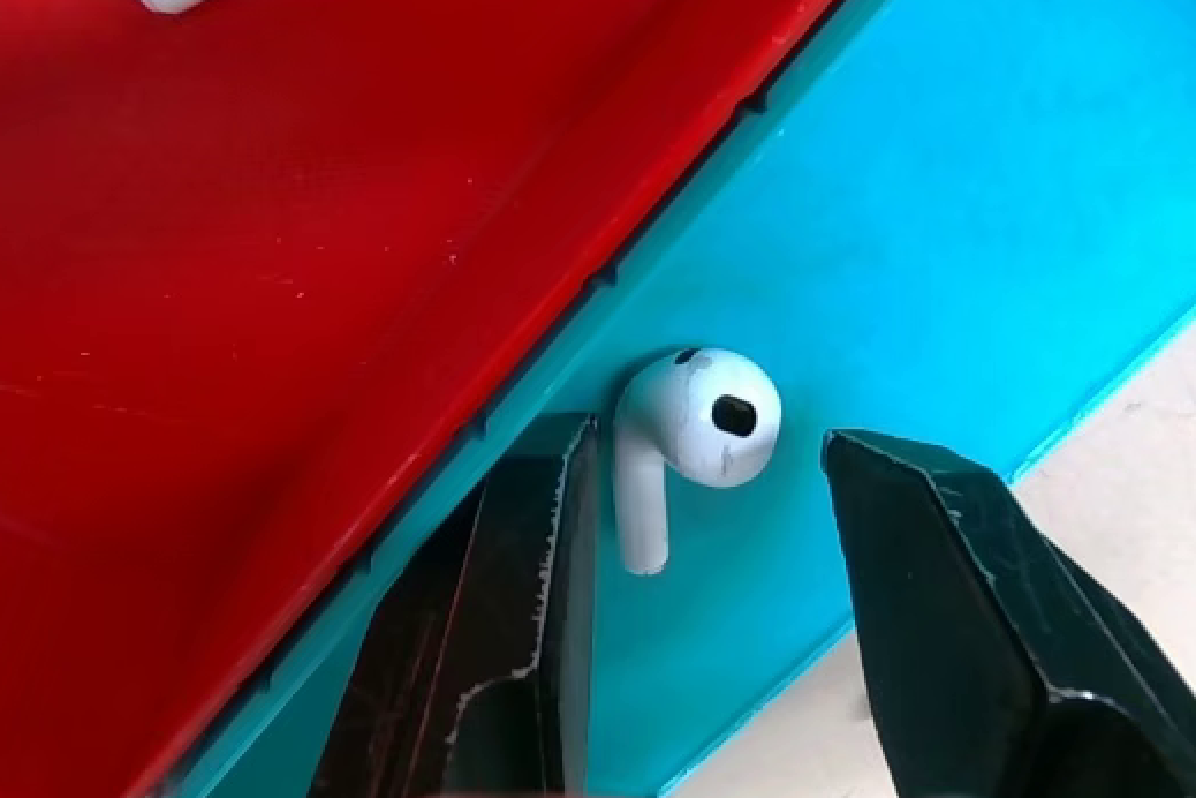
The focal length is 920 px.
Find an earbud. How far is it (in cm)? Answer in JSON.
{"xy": [699, 411], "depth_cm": 9.7}
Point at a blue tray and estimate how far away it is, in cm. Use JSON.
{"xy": [1104, 74], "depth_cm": 10.1}
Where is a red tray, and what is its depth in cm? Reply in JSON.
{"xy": [254, 238], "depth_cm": 9.1}
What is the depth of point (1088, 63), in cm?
10.0
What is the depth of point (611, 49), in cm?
9.1
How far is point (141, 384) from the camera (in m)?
0.096
